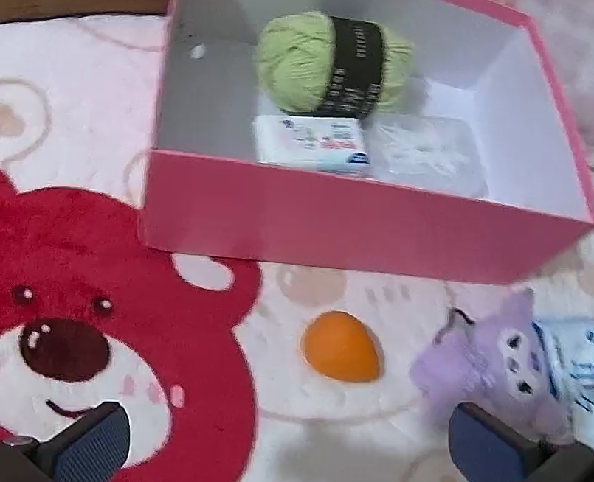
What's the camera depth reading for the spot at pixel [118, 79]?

390 mm

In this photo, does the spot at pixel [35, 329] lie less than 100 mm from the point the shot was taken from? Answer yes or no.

no

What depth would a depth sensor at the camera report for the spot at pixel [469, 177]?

411 mm

